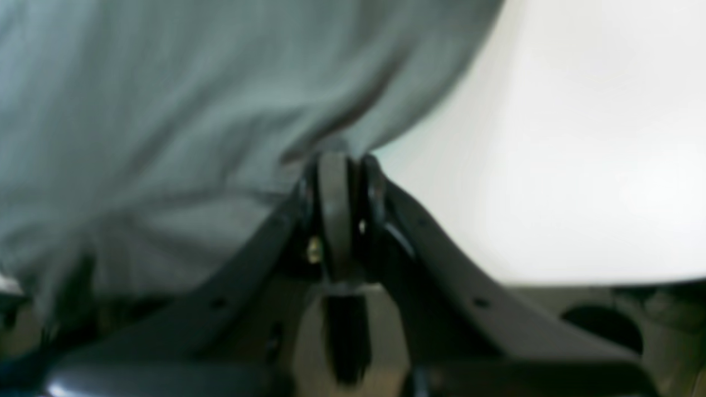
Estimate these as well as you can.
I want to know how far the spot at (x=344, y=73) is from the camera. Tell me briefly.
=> Somewhere near 5.1 in.
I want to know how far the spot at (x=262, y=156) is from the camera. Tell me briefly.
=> Somewhere near 5.5 in.
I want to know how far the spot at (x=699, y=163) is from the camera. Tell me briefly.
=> Somewhere near 4.7 in.
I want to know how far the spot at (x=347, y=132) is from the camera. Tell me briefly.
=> Somewhere near 5.2 in.
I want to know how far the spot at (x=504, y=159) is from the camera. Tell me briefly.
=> Somewhere near 5.2 in.
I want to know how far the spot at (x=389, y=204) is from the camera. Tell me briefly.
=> Somewhere near 3.5 in.
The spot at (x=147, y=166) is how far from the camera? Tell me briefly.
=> 5.8 in or so.
